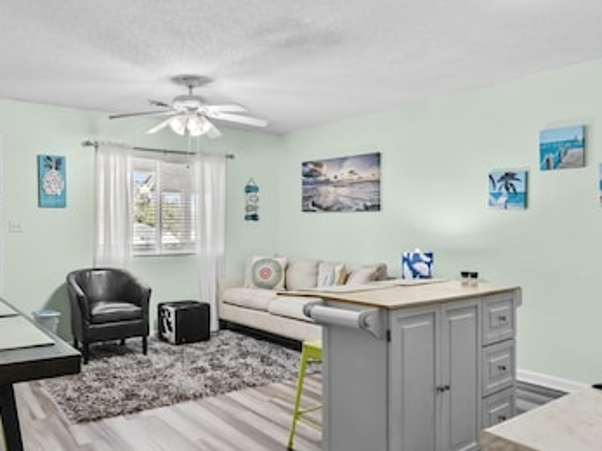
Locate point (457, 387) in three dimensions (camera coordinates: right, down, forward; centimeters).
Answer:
(74, 79, 255)

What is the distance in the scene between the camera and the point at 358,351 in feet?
7.73

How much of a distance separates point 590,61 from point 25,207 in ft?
16.4

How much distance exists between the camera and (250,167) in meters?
6.53

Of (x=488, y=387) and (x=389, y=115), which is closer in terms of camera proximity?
(x=488, y=387)

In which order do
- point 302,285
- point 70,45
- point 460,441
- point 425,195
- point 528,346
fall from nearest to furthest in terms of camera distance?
1. point 460,441
2. point 70,45
3. point 528,346
4. point 425,195
5. point 302,285

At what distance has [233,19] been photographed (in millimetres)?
3032

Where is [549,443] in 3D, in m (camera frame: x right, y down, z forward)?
(0.35, 0.31, 0.77)

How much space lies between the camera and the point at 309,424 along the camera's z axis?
287cm

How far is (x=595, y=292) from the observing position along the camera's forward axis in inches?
155

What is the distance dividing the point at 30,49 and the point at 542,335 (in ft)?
14.3

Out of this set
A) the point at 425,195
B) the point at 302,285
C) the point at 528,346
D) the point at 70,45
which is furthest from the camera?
the point at 302,285

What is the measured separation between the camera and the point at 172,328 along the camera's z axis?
17.0 ft

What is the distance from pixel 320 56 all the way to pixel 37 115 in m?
3.01

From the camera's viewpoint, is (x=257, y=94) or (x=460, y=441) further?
(x=257, y=94)

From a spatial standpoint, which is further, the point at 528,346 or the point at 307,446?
the point at 528,346

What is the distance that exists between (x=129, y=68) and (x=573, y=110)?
3.38m

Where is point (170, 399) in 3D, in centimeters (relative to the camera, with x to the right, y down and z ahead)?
(-94, 124, 358)

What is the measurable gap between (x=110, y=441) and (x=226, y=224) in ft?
11.8

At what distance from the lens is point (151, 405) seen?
11.4 feet

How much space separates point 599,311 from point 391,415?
245cm

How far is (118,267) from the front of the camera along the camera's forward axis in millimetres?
5314

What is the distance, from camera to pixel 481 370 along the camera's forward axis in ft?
8.87
